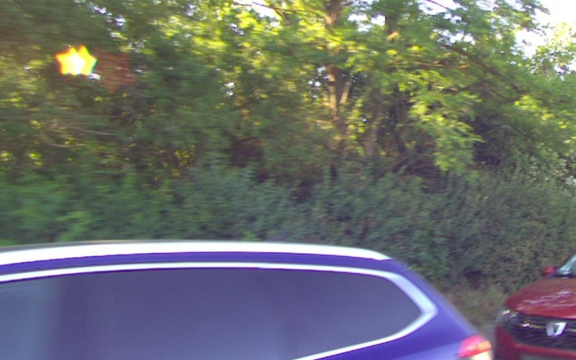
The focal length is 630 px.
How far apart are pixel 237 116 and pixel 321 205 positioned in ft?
4.43

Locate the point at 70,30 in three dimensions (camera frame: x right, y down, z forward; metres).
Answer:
(-1.94, -1.30, 6.02)

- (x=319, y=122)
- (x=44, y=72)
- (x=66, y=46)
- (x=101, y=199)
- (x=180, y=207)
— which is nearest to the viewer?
(x=66, y=46)

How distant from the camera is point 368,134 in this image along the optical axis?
9.23 m

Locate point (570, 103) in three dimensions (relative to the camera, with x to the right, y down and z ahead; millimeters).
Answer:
(3782, -998, 8056)

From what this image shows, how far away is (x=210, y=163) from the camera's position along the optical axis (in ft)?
23.5

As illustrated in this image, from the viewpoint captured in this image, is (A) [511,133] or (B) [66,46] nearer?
(B) [66,46]

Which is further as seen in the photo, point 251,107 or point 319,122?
point 319,122

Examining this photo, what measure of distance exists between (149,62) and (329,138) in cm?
284

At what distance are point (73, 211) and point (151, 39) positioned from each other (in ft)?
5.48

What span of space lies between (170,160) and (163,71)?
57.3 inches

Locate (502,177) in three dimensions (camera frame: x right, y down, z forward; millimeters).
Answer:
(3575, -44, 10110)

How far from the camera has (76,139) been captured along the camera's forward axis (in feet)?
23.2

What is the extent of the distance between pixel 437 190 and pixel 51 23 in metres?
5.98

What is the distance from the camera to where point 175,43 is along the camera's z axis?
252 inches

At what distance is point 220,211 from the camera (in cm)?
647

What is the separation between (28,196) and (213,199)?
1750 millimetres

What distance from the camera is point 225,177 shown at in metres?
7.79

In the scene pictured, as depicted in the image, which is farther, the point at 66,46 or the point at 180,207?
the point at 180,207

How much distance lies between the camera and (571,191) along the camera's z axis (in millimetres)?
10440

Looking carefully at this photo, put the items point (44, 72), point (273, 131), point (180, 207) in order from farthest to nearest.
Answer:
1. point (273, 131)
2. point (180, 207)
3. point (44, 72)

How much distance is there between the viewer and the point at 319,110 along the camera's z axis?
8.59 metres

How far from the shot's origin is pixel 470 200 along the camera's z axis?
8.68 m
